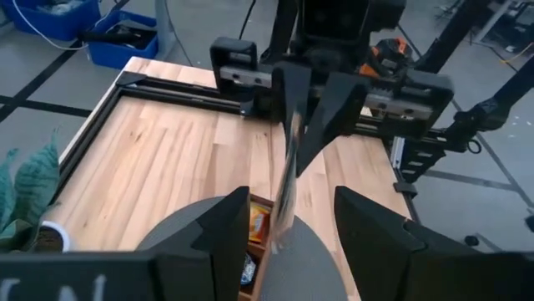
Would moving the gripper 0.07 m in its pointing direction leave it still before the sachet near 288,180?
Nope
